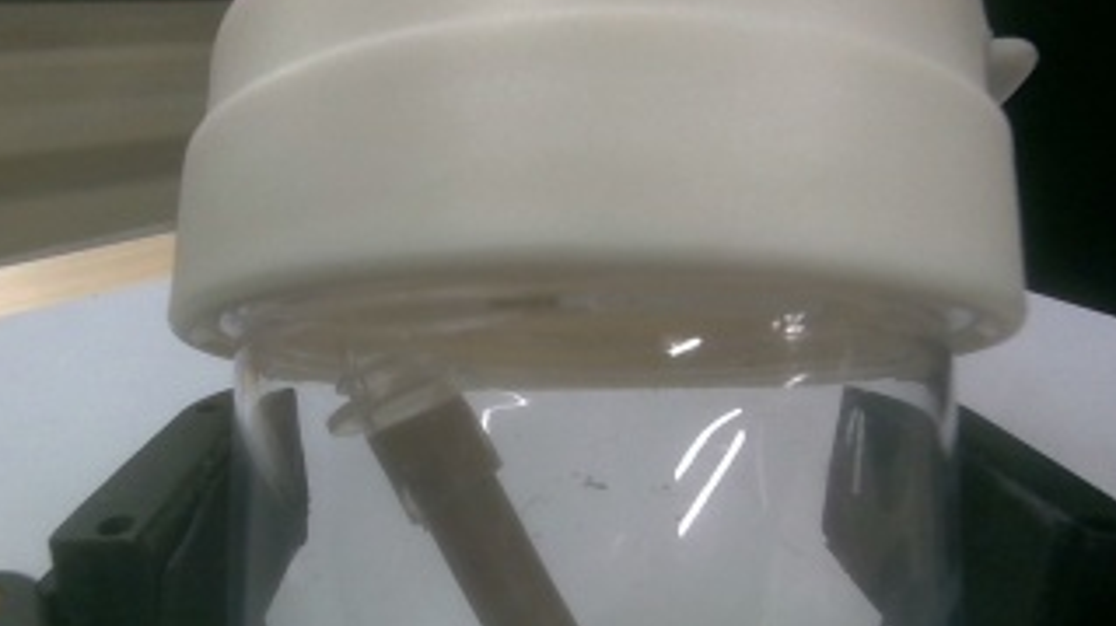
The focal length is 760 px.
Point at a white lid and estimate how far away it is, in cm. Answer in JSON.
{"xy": [512, 117], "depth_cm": 5.8}
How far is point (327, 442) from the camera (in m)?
0.068
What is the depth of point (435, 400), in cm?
6.3
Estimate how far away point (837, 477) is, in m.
0.063
